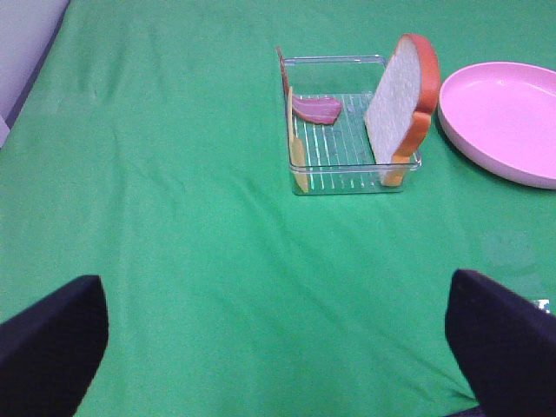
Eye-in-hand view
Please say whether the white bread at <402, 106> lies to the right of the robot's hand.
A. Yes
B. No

A. Yes

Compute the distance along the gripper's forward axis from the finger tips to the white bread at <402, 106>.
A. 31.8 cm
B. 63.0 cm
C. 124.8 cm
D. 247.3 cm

A. 31.8 cm

